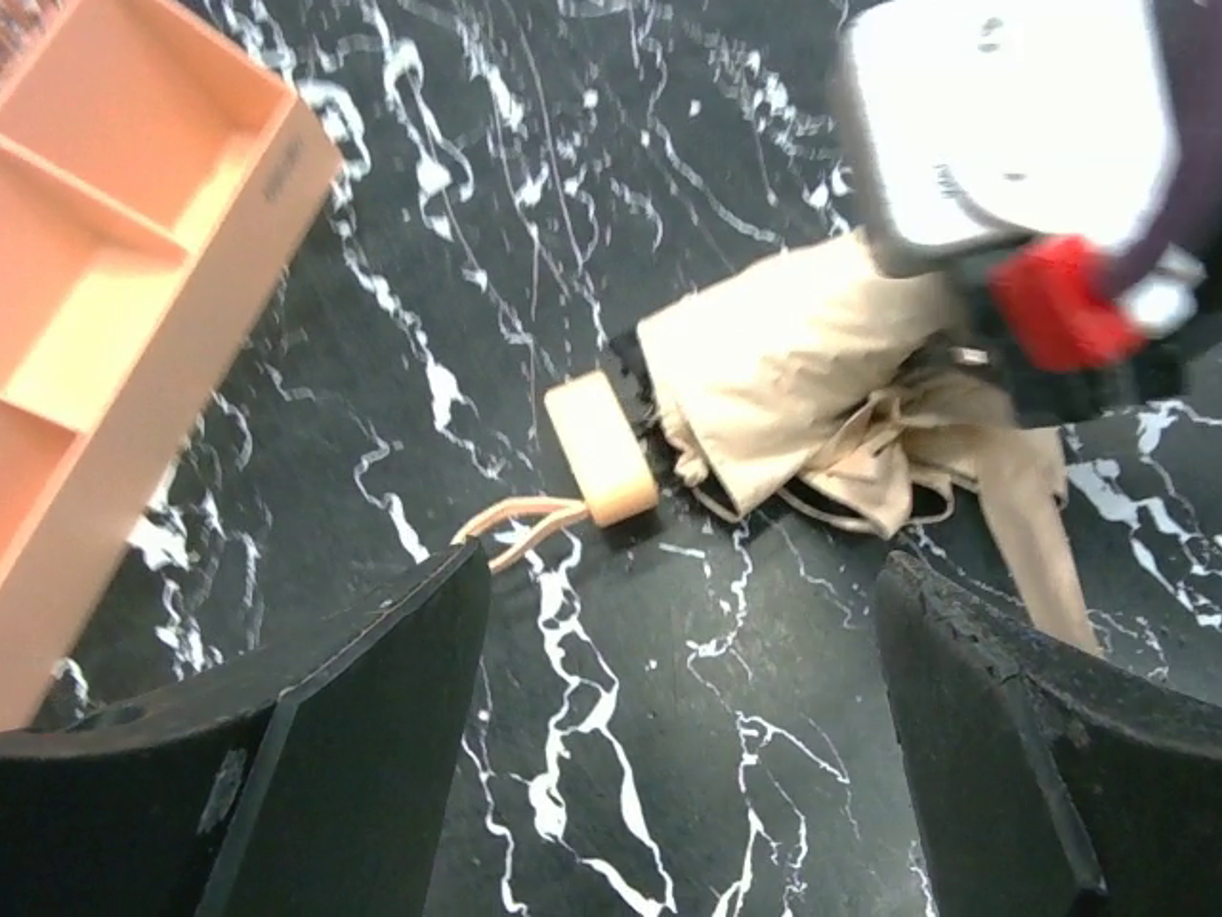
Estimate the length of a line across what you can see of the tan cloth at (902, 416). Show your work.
Actual span ≈ 15.5 cm
Edge pixels: (642, 321), (1065, 476)
Apparent span = √((1065 − 642)² + (476 − 321)²) = 451 px
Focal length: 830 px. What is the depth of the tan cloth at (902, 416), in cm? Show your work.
Distance = focal length × actual span / apparent span = 830 × 15.5 / 451 = 28.5 cm
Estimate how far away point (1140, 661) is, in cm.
26.9
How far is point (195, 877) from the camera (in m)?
0.064
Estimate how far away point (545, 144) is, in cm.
37.1
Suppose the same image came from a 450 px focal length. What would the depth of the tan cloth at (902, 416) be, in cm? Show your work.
Distance = focal length × actual span / apparent span = 450 × 15.5 / 451 = 15.5 cm
